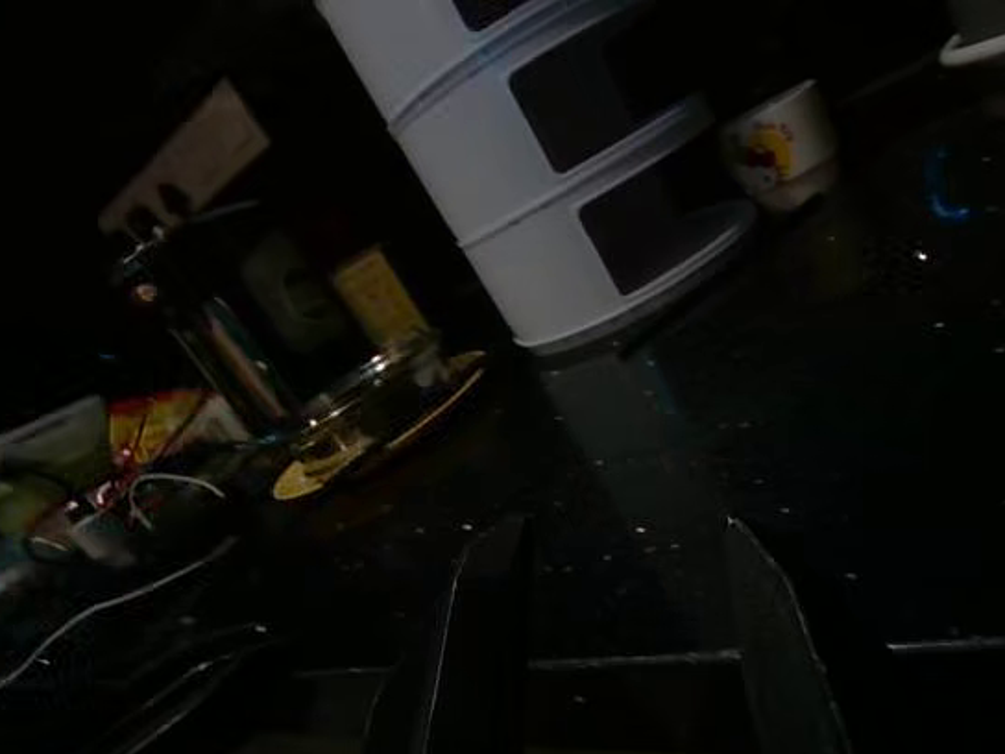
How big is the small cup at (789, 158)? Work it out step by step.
Real size ≈ 8.3 cm
Endpoints: (761, 104), (809, 196)
Size in pixels = √((809 − 761)² + (196 − 104)²) = 104 px
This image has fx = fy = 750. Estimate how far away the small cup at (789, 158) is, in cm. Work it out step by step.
Depth = focal length × real size / size in pixels = 750 × 8.3 / 104 = 59.9 cm
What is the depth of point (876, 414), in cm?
27.6
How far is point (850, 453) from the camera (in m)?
0.26
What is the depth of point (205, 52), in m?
0.93
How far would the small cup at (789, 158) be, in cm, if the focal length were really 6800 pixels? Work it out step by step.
Depth = focal length × real size / size in pixels = 6800 × 8.3 / 104 = 542.7 cm
